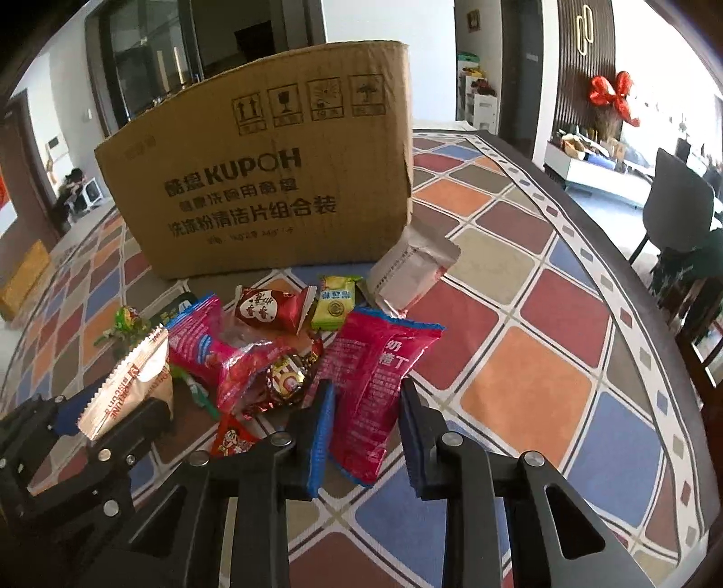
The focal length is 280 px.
Question: Checking: how far is the point at (509, 289) from the point at (383, 380)?
A) 0.065m
B) 0.122m
Answer: B)

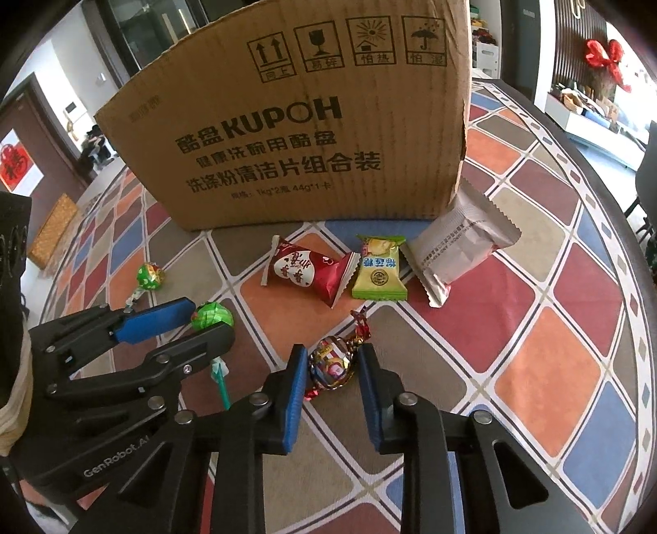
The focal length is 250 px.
Question: Checking: how far is the point at (244, 119) from the point at (512, 373)?
A) 0.302m
B) 0.193m
Answer: B)

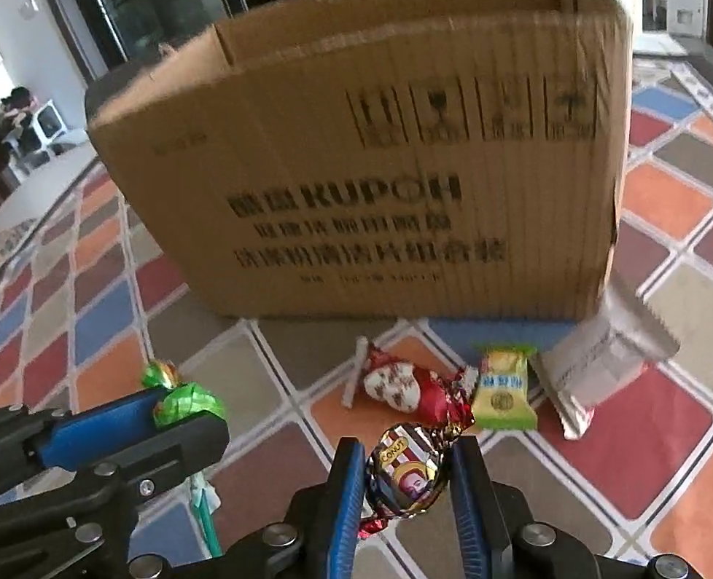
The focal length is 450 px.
Question: Checking: how far is the point at (64, 171) from the point at (121, 377)?
A) 0.723m
B) 0.480m
C) 0.319m
Answer: A)

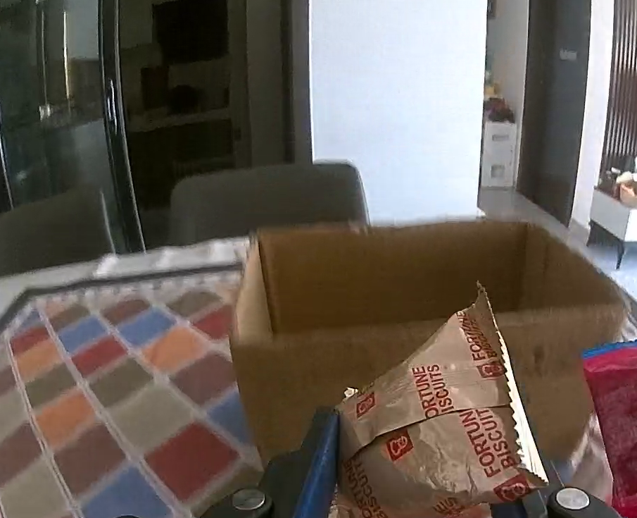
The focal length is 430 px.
Question: Checking: how far is the point at (374, 428) from the point at (594, 380)?
A) 0.117m
B) 0.025m
C) 0.054m
D) 0.256m
Answer: A)

